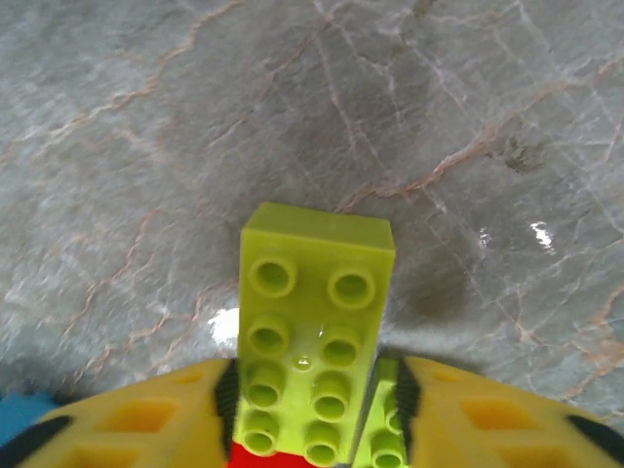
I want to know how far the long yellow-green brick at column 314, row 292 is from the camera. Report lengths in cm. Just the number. 8.0
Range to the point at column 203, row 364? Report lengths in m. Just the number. 0.083
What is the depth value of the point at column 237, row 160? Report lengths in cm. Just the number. 9.3
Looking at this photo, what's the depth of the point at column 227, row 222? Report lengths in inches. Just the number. 3.9
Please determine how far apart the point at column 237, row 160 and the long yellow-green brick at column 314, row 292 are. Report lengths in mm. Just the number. 38
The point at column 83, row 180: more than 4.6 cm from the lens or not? yes
